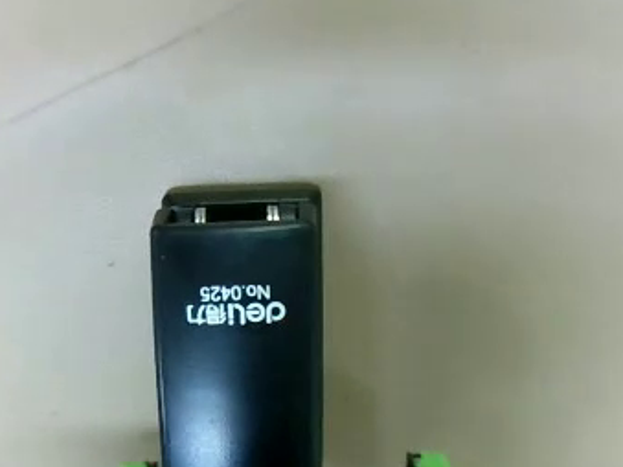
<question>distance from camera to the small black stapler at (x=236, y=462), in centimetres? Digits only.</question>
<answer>10.7</answer>
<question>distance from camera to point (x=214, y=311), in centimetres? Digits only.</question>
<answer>10.5</answer>
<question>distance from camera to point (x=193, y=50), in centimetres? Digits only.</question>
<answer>13.1</answer>
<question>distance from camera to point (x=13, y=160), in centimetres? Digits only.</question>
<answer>13.3</answer>
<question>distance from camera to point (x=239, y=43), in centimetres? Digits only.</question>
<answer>13.1</answer>
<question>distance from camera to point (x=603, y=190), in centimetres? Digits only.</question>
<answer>14.2</answer>
